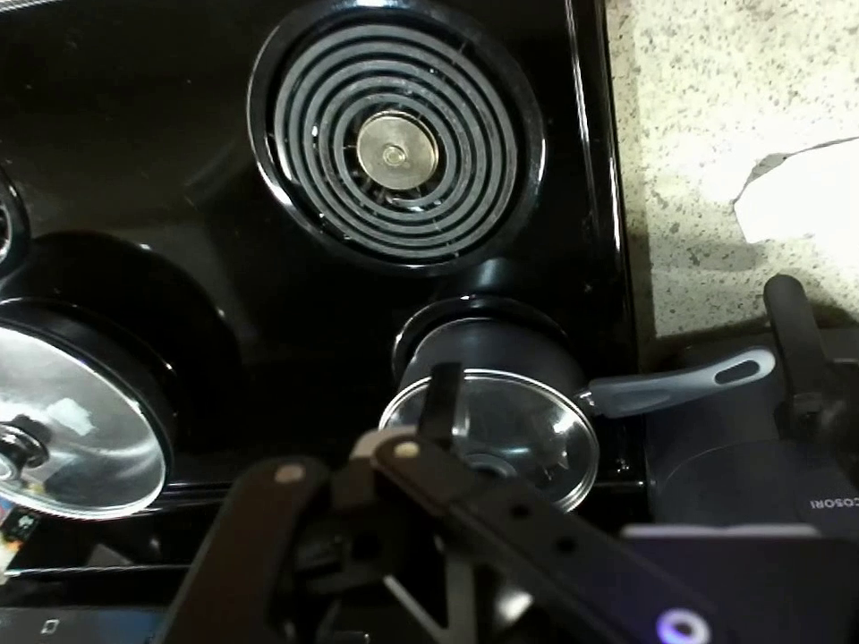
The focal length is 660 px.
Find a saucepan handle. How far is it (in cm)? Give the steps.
Location: (617, 396)
Edges: (579, 404), (774, 365)
Span in the image = sqrt((774 - 579)^2 + (404 - 365)^2) = 199 px
Real span ≈ 15.5 cm
Depth = focal length * real span / span in the image = 660 * 15.5 / 199 = 51.4 cm
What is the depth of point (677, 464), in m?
0.570
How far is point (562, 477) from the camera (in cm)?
61.1
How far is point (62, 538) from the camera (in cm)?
83.8
